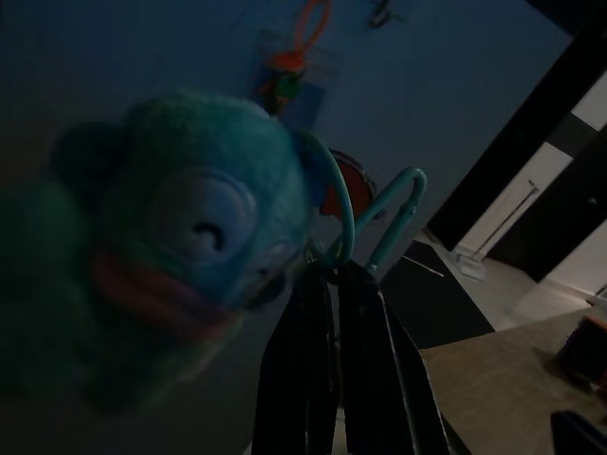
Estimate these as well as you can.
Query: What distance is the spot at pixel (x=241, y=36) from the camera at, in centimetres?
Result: 25.0 centimetres
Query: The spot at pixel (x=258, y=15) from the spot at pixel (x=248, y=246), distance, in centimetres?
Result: 20.6 centimetres
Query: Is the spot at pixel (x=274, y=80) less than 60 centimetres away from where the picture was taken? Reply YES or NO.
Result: YES
